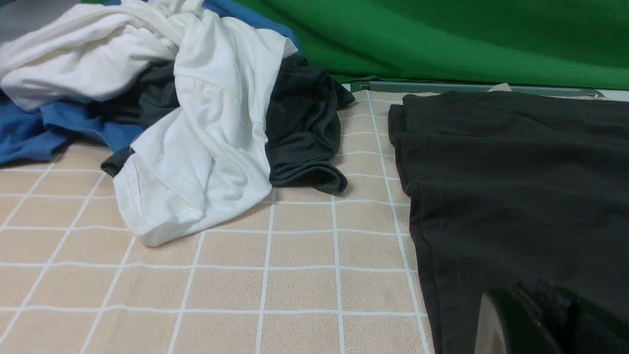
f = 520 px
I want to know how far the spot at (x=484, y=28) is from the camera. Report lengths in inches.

25.0 in, roughly.

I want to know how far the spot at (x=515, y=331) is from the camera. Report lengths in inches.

3.7 in, roughly.

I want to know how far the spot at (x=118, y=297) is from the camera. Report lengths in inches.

12.7 in, roughly.

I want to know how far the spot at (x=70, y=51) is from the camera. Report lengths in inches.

19.3 in, roughly.

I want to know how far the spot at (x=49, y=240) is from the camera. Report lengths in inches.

14.4 in, roughly.

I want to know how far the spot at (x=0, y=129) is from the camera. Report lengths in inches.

18.0 in, roughly.

